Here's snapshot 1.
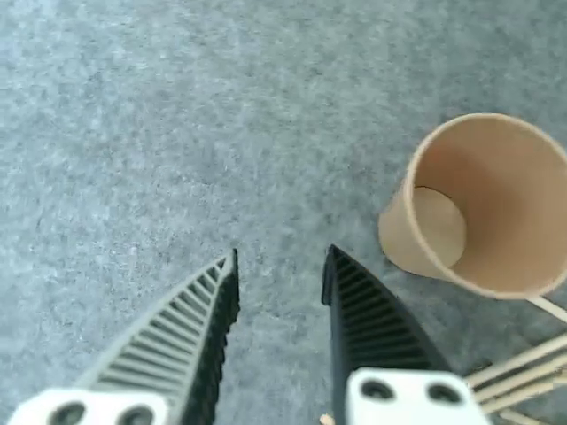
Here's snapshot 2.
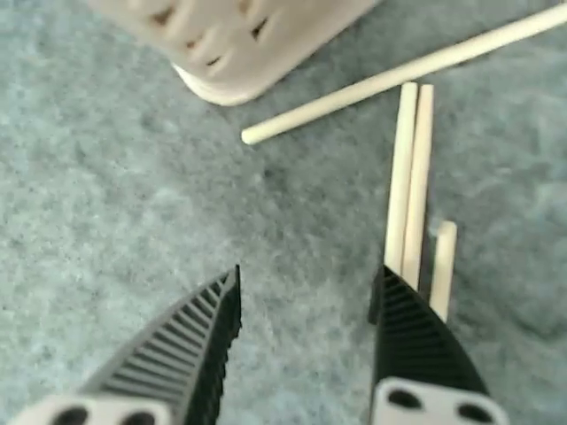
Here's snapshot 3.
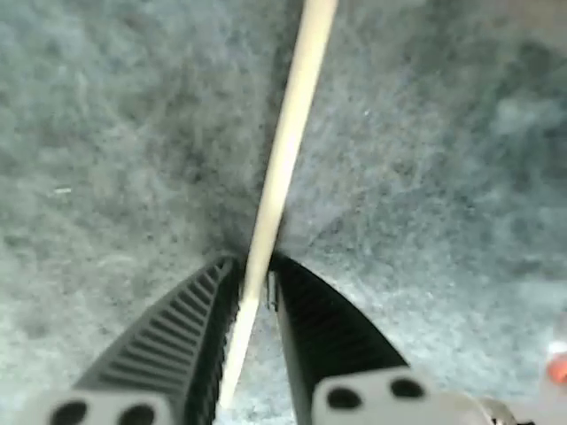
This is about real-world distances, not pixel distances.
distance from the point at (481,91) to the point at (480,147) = 1.6 centimetres.
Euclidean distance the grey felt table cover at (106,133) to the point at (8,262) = 4.5 centimetres.
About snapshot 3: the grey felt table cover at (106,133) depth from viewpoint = 8.1 centimetres.
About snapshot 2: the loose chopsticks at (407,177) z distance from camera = 14.1 centimetres.
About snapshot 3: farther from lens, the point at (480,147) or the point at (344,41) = The point at (480,147).
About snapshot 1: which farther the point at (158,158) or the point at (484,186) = The point at (158,158).
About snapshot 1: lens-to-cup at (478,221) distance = 21.9 centimetres.
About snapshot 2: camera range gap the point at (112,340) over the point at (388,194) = 2.8 centimetres.
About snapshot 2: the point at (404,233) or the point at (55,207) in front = The point at (404,233).
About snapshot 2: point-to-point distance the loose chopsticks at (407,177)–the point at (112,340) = 13.9 centimetres.
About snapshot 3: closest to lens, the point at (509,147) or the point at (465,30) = The point at (465,30).
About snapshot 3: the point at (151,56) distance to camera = 7.4 centimetres.
